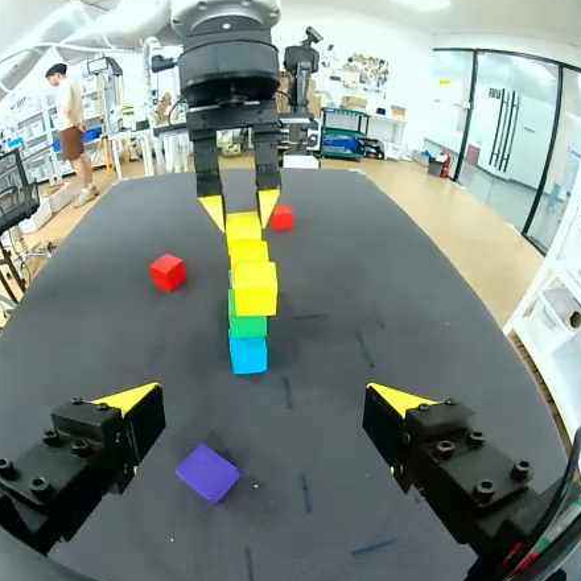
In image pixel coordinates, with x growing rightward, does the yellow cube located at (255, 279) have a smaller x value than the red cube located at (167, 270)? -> No
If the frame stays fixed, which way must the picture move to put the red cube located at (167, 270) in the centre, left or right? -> Right
